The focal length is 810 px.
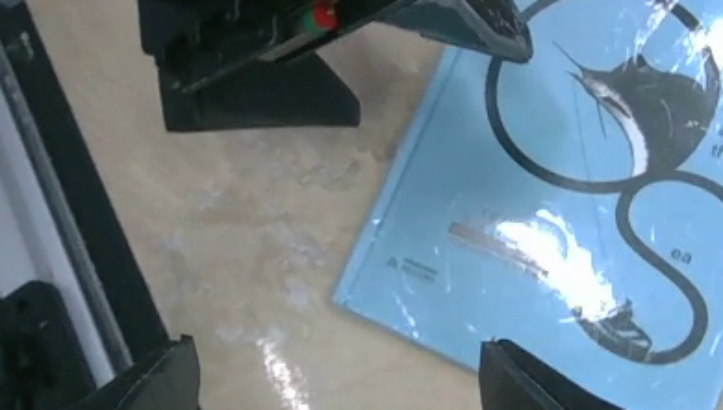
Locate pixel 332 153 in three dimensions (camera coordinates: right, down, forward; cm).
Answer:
(-1.3, -2.4, 36.7)

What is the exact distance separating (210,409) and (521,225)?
157 mm

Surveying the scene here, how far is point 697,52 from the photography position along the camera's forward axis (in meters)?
0.314

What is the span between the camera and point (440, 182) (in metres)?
0.336

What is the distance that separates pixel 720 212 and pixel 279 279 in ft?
0.600

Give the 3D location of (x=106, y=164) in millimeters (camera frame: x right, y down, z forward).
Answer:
(-129, -21, 404)

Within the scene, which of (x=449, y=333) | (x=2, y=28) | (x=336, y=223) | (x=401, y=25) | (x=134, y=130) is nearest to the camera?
(x=401, y=25)

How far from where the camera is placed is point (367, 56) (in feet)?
1.221

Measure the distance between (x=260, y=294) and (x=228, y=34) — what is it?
0.512 ft

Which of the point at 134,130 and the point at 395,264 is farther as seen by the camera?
the point at 134,130

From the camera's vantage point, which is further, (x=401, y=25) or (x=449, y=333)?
(x=449, y=333)

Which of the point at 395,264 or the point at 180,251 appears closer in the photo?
the point at 395,264

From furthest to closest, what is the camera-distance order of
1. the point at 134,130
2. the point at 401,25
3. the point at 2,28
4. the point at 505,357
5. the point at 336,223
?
the point at 2,28, the point at 134,130, the point at 336,223, the point at 401,25, the point at 505,357

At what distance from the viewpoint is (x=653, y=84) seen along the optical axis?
1.037 feet

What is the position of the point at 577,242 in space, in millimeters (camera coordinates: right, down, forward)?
(83, 14, 312)

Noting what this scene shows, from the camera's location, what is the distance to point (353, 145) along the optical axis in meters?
0.364

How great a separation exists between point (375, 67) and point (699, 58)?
13.9 centimetres

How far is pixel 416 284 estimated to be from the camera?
1.075 ft

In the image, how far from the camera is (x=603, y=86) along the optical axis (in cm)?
32.2

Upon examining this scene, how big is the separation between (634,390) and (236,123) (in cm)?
17.3

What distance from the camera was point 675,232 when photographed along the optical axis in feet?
0.990

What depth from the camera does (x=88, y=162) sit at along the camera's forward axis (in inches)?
16.10

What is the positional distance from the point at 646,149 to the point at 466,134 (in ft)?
0.235
